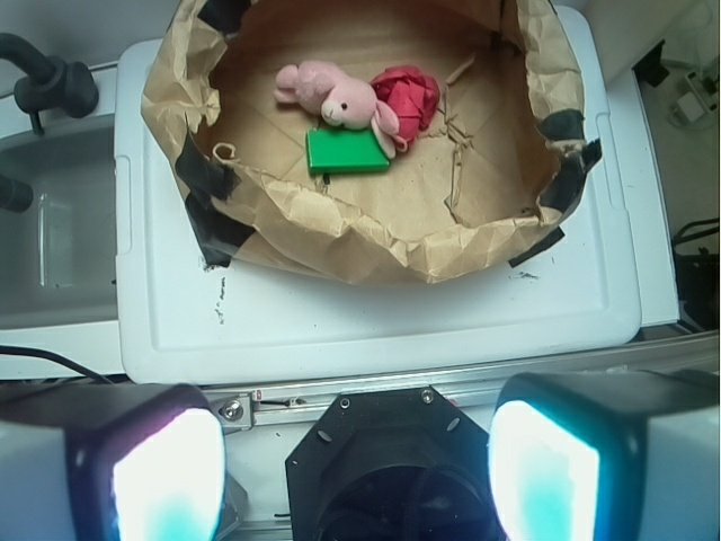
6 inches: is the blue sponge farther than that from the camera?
Can't see any blue sponge.
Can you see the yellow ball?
No.
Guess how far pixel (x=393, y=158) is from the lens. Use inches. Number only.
12.5
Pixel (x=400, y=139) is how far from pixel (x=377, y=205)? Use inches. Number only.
2.2
